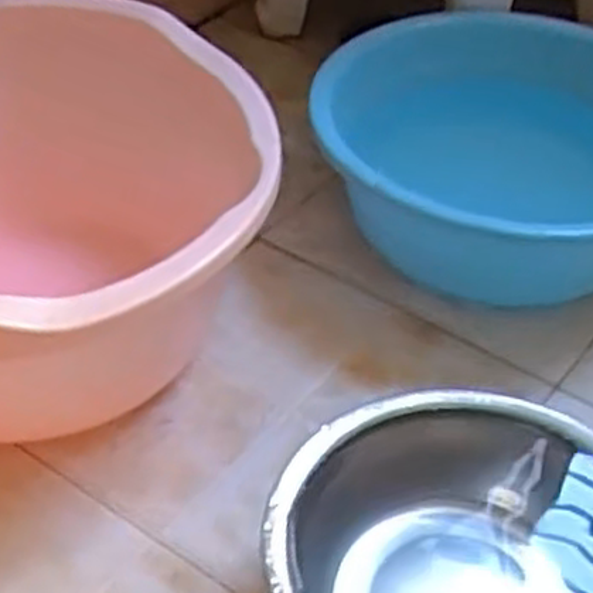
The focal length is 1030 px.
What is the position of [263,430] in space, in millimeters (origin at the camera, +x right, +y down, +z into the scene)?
(-23, 96, 730)

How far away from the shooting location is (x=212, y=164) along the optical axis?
79.5 cm

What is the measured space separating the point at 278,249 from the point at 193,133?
138 mm

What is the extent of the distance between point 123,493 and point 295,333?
0.201m

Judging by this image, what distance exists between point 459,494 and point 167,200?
13.65 inches

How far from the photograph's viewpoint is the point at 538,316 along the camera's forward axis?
2.753 feet

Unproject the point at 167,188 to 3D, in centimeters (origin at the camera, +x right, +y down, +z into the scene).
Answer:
(-10.1, -8.4, 81.2)

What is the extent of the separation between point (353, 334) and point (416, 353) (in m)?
0.052

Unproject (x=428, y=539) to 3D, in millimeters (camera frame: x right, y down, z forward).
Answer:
(78, 145, 601)

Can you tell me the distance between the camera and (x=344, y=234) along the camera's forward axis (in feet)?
2.926

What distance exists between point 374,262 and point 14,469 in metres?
0.341

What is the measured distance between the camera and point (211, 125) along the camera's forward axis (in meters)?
0.790

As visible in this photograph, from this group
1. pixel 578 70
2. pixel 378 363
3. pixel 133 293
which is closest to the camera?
pixel 133 293

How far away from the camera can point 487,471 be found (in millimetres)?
606

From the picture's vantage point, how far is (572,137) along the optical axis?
907 millimetres

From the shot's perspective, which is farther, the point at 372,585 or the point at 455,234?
the point at 455,234

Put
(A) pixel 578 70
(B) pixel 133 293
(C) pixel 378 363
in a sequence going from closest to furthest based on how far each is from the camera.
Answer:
(B) pixel 133 293
(C) pixel 378 363
(A) pixel 578 70

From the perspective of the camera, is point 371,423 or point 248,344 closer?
point 371,423

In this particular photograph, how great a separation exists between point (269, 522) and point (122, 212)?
0.356m

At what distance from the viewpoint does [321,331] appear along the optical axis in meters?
0.810

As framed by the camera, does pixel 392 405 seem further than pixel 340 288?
No

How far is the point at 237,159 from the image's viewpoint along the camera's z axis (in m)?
0.788

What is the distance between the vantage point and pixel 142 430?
2.386ft
